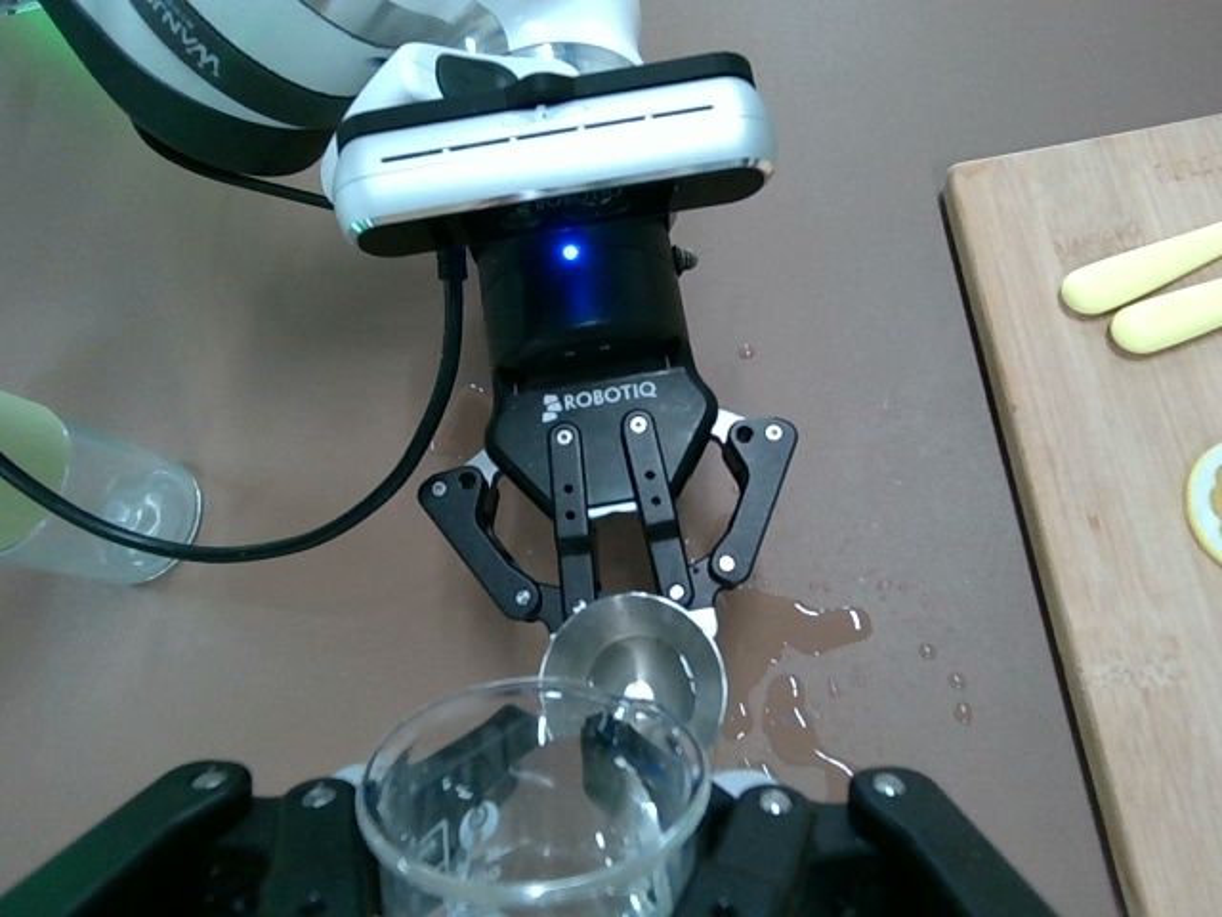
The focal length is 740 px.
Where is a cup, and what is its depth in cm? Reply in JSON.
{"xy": [527, 793], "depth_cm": 12.4}
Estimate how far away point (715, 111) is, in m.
0.187
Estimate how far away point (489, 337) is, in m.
0.231
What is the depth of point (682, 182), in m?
0.195
